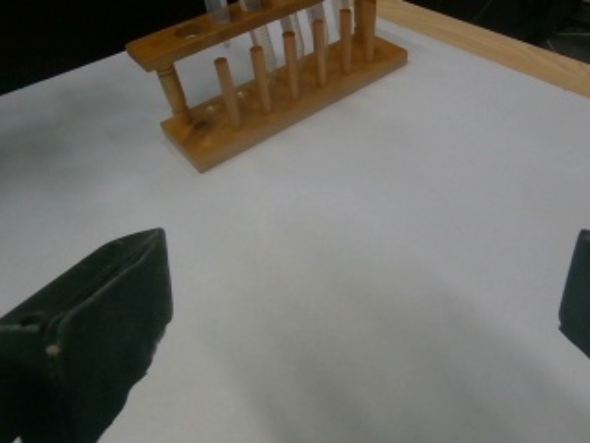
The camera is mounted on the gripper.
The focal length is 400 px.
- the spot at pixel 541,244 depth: 24.6 cm.
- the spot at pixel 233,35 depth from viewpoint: 30.7 cm.
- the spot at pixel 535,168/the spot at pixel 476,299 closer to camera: The spot at pixel 476,299.
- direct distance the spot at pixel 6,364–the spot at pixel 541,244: 27.3 cm.
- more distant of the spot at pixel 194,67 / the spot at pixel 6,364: The spot at pixel 194,67.
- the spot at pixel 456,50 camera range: 40.9 cm.
